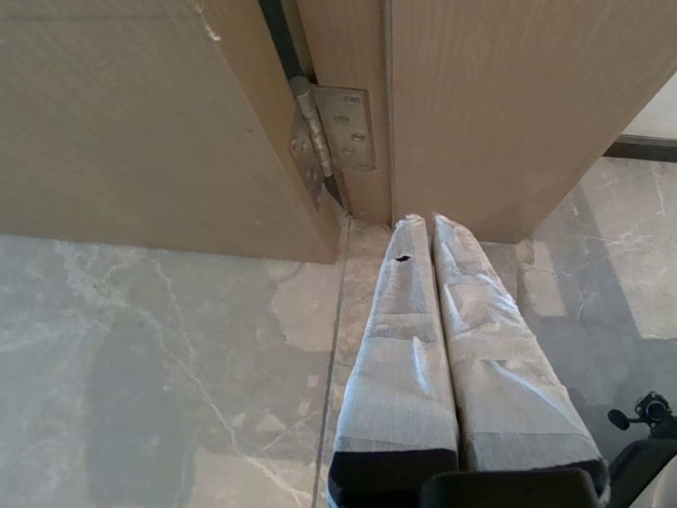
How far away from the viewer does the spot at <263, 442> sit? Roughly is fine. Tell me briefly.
In camera coordinates, the spot at <263, 442> has a depth of 65 cm.

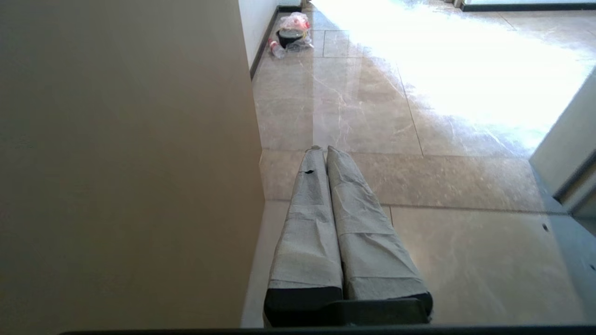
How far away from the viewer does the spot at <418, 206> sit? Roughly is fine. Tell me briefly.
In camera coordinates, the spot at <418, 206> has a depth of 97 cm.

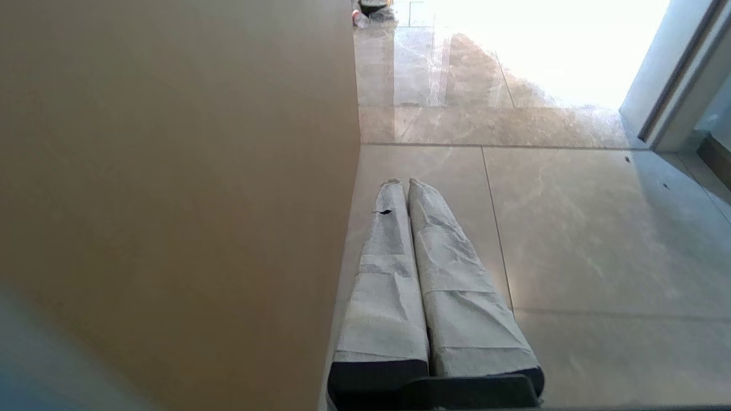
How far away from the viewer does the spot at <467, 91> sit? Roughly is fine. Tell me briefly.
In camera coordinates, the spot at <467, 91> has a depth of 157 cm.

